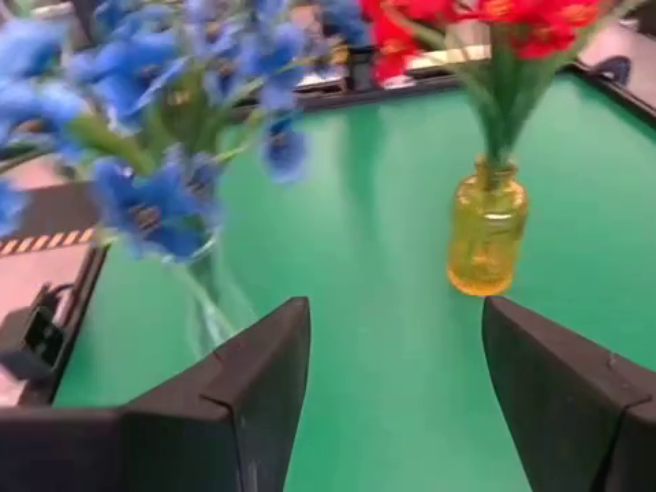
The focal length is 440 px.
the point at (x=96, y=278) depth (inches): 19.8
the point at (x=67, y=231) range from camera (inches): 22.4
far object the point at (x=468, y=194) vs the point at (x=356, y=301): point at (x=356, y=301)
